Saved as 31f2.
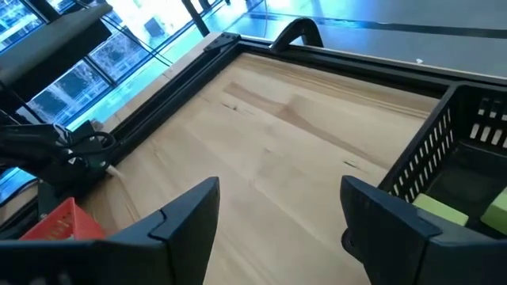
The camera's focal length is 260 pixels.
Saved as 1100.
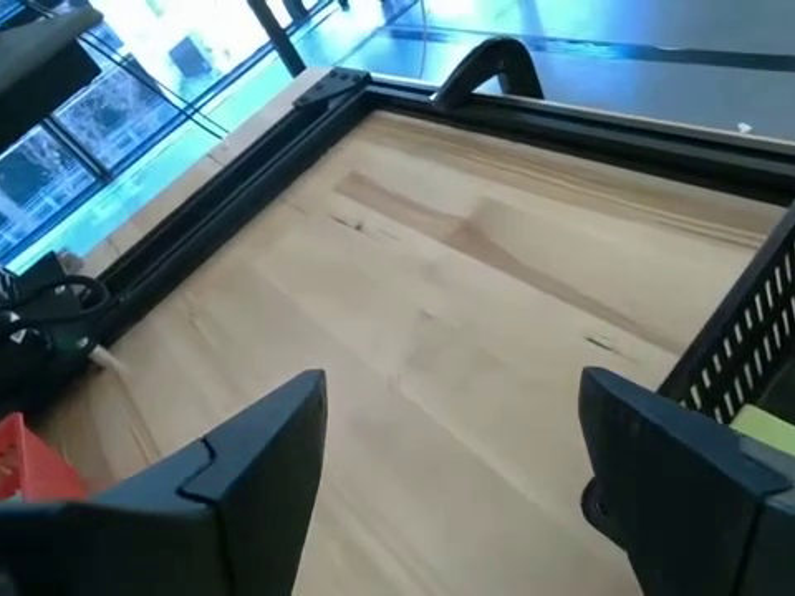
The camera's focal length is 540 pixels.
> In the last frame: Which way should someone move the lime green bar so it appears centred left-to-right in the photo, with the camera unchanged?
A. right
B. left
B.
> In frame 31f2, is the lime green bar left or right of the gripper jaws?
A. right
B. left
A.
